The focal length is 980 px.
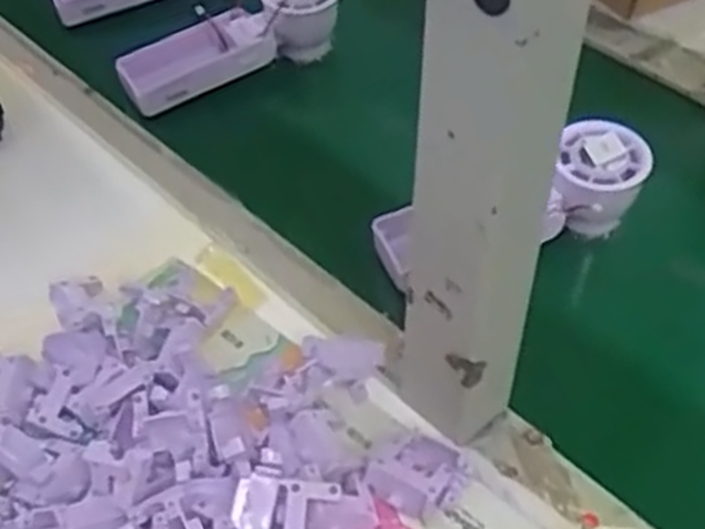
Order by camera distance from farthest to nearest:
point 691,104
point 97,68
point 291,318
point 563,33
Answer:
point 97,68 > point 691,104 > point 291,318 > point 563,33

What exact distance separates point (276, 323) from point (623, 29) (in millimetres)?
373

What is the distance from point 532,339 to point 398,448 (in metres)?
0.163

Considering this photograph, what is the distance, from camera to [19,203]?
0.623m

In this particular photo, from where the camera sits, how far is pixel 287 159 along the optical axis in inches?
29.67

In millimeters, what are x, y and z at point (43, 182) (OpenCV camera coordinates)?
(-200, -53, 629)

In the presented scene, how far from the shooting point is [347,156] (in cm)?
75.8

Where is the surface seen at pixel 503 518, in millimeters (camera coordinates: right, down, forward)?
(71, 120, 471)

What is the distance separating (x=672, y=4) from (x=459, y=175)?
1.480 ft

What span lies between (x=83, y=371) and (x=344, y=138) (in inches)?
12.45

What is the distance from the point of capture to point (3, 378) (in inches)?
20.50

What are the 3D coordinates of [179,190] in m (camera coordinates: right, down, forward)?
(-0.110, -0.047, 0.621)

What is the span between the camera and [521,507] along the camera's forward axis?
0.475 m

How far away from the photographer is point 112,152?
25.38 inches

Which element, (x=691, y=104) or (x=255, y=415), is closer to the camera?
(x=255, y=415)

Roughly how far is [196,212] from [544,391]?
23.8 centimetres

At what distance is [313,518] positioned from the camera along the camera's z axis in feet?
1.469

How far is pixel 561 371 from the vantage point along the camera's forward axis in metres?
0.594

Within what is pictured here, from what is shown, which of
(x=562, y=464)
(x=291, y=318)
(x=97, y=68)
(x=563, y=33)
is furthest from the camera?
(x=97, y=68)

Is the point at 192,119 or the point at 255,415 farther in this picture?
the point at 192,119

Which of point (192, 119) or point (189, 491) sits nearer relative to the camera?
point (189, 491)

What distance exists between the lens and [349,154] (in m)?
0.758

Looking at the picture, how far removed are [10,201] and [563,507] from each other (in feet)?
1.261
